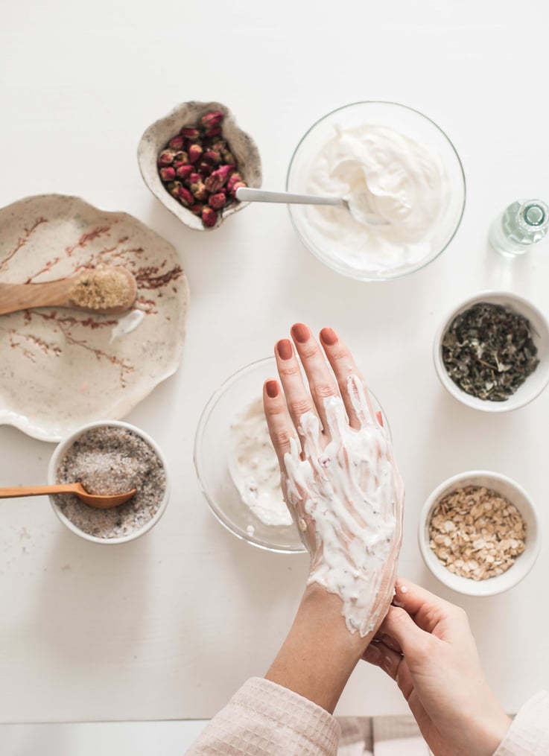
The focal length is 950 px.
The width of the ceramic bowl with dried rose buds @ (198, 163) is 92mm.
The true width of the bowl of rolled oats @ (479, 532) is 91mm.
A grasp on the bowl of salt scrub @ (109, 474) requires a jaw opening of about 90mm.
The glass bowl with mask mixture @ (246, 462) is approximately 147mm in width.
